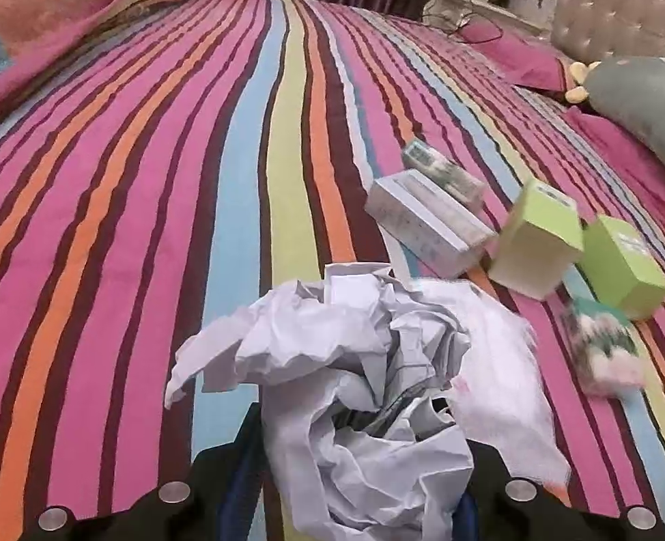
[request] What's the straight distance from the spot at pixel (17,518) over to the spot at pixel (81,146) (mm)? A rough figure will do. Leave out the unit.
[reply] 298
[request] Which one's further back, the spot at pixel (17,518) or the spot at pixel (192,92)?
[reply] spot at pixel (192,92)
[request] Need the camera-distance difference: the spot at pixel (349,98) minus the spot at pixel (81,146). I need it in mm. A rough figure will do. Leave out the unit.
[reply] 168
